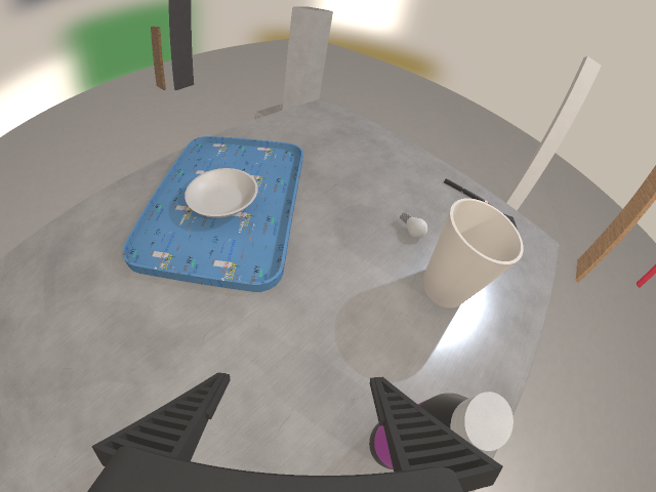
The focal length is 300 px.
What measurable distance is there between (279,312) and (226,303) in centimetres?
5.1

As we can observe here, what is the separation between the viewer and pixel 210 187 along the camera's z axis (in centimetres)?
35.2

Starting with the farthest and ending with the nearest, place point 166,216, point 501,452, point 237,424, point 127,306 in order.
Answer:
point 501,452 > point 166,216 > point 127,306 > point 237,424

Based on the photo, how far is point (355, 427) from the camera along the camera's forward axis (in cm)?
20.9

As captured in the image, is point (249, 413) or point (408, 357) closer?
point (249, 413)

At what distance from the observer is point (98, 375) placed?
192 mm

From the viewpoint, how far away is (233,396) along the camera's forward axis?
8.33 inches

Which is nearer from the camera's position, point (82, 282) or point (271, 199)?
point (82, 282)

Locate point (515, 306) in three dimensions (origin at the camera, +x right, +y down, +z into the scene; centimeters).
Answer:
(23.1, 7.5, 31.0)

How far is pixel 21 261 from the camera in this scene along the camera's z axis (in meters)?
0.235

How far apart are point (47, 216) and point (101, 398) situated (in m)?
2.059

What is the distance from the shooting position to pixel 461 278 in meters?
0.250

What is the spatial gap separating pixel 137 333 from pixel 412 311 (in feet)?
0.887

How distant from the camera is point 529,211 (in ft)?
6.924

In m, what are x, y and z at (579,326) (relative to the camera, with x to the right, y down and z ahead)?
(1.661, 0.531, 1.409)

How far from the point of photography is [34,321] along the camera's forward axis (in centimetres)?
20.0

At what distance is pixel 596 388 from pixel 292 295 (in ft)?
6.669
